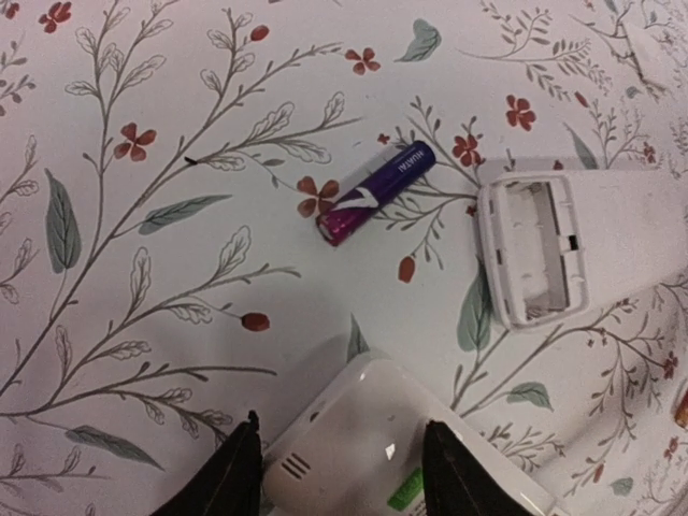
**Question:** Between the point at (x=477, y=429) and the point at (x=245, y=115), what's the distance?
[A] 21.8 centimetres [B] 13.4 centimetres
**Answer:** B

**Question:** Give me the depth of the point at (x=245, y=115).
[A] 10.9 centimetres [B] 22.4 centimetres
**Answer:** A

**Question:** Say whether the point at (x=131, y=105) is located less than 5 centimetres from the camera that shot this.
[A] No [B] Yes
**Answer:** A

